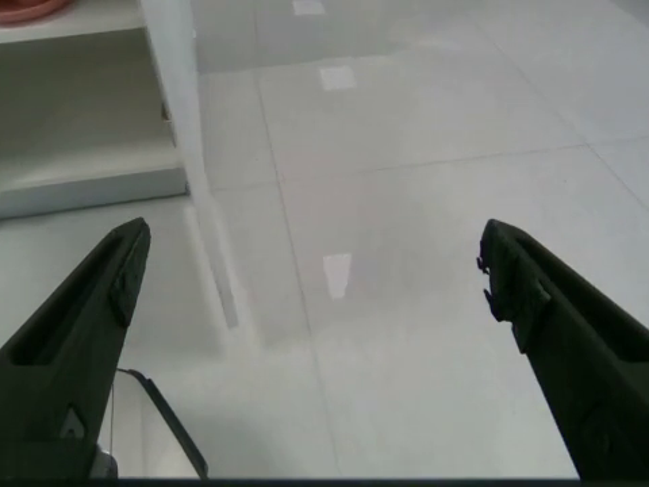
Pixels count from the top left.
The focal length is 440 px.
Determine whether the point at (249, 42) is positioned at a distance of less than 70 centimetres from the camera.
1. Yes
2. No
2.
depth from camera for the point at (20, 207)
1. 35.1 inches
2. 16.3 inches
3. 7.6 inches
1.
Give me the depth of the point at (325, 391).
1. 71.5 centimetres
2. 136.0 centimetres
1.
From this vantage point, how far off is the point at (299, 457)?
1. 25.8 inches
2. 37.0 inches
1.
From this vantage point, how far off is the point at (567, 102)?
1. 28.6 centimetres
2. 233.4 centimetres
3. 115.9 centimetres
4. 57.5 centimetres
3.
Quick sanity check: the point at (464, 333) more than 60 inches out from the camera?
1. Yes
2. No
2.
